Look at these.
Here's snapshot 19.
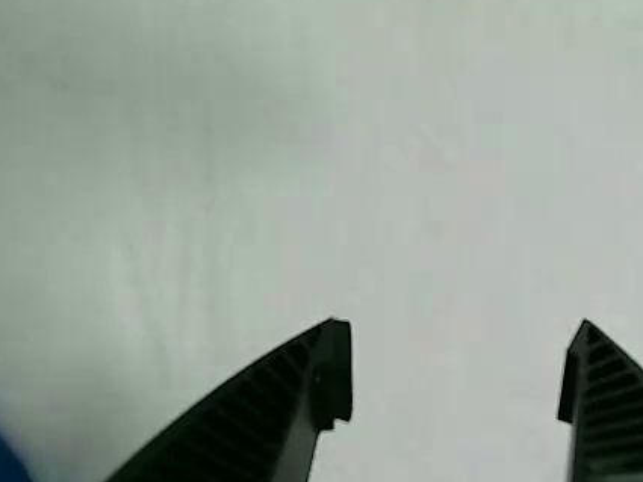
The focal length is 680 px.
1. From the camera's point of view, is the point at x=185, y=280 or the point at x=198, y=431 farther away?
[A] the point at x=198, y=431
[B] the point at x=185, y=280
B
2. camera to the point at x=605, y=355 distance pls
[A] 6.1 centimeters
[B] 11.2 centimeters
B
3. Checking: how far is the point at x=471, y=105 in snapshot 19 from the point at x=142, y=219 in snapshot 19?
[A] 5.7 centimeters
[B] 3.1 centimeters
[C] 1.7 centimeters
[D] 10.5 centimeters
D
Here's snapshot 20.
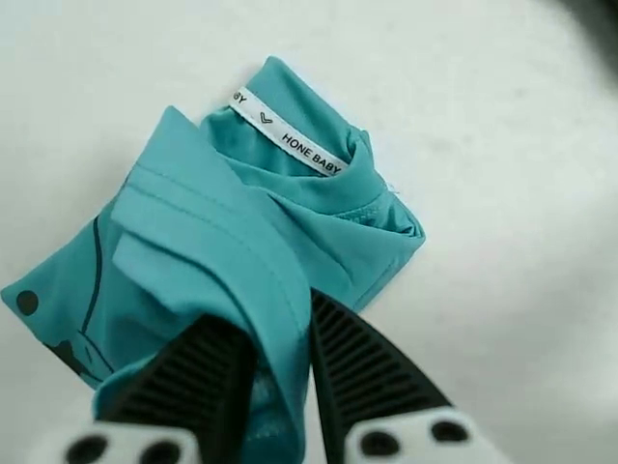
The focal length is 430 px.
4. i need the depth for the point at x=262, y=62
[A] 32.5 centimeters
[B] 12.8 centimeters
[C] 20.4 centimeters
C
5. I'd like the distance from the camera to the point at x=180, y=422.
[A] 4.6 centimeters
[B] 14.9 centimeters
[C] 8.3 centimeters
C
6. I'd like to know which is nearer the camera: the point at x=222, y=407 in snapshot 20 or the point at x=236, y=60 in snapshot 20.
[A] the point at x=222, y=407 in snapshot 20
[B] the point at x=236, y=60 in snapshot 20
A
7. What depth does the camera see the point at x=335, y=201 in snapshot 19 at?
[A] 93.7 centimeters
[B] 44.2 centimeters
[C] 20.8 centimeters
C
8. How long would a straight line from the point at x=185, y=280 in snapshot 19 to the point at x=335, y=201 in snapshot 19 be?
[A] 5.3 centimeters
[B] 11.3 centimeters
A
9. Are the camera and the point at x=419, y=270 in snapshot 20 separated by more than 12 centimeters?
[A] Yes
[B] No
A
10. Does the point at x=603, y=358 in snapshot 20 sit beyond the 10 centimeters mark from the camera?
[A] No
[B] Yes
B
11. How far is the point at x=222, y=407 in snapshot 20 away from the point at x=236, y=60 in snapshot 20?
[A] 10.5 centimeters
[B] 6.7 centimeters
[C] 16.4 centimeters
C
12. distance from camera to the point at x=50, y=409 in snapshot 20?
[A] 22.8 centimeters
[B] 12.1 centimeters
A
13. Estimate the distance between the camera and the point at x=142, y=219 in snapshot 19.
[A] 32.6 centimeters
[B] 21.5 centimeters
B
